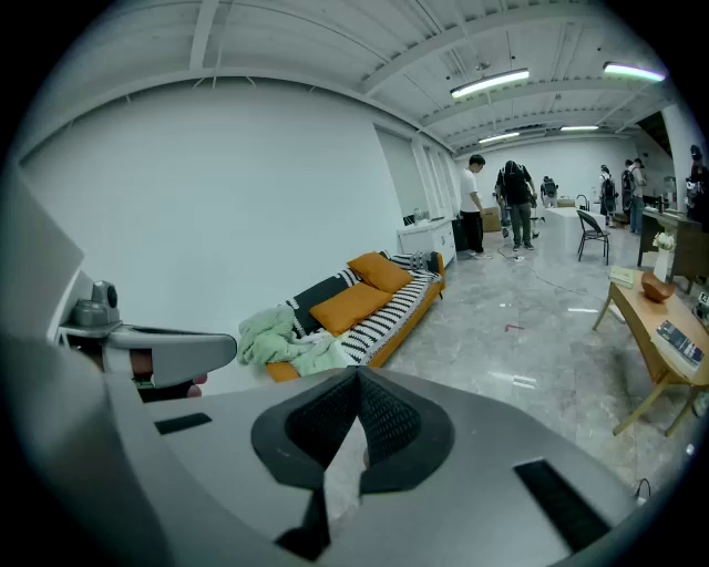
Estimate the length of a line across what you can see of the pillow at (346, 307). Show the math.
Real size ≈ 48.4 cm
Edge pixels: (321, 324), (375, 288)
Size in the image = sqrt((375 - 321)^2 + (324 - 288)^2) = 65 px
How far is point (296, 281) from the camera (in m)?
1.27
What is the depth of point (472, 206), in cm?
204.5
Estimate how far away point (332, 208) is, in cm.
147.5
